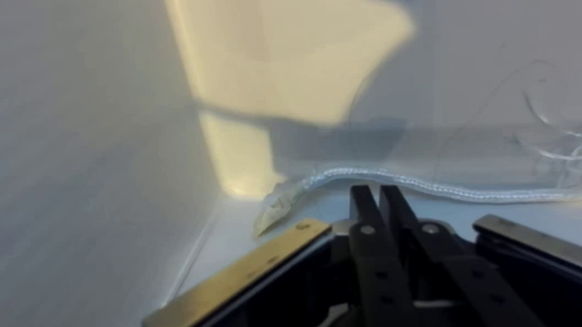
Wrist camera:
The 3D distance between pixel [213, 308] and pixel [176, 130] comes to 10.1 centimetres.
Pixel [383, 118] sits 17.6 centimetres from the camera.
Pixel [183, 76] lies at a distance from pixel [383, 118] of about 8.9 centimetres.
